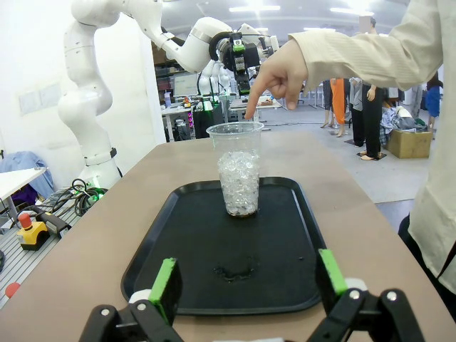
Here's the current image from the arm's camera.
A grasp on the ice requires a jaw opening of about 6 centimeters.
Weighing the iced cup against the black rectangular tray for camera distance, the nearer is the black rectangular tray.
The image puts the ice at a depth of 38 centimeters.
